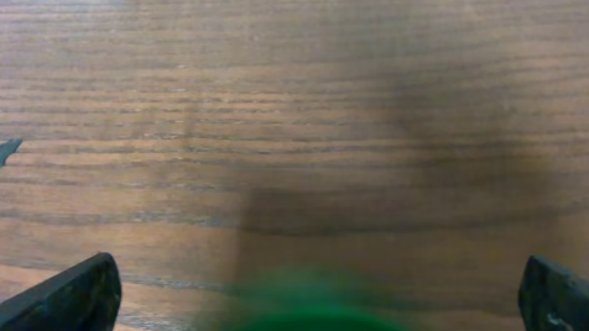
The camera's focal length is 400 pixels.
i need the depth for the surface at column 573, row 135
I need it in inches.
From the viewpoint of this photo, the surface at column 573, row 135 is 6.8 in away.
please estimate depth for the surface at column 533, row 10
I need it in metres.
The surface at column 533, row 10 lies at roughly 0.203 m from the camera.
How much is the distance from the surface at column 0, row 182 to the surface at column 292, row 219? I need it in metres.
Going straight from the surface at column 0, row 182 to the surface at column 292, row 219 covers 0.130 m.
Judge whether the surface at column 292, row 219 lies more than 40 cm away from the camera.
Nope
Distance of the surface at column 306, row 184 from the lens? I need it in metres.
The surface at column 306, row 184 lies at roughly 0.173 m from the camera.
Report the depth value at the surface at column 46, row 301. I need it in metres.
Looking through the camera, the surface at column 46, row 301 is about 0.077 m away.
